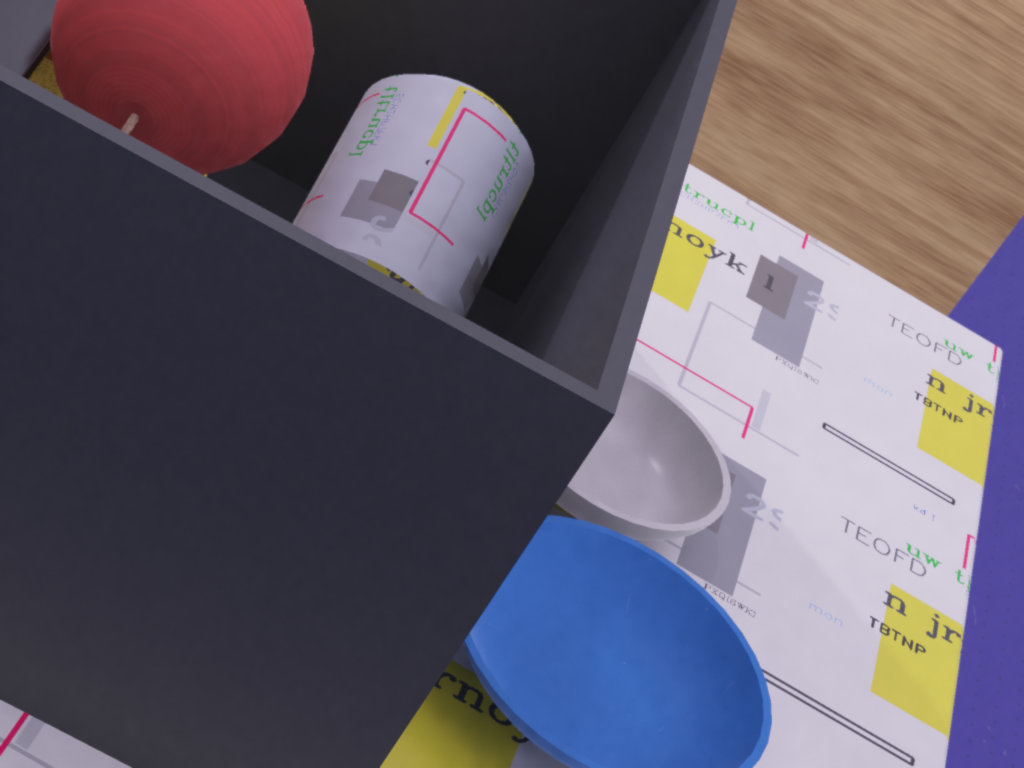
the bowl at [618, 657] rearward offset from point [353, 466] (centimeters): 18.7
point [591, 99] rearward offset from point [311, 686] (centimeters): 22.5
point [598, 580] rearward offset from point [59, 365] (centimeters): 19.7
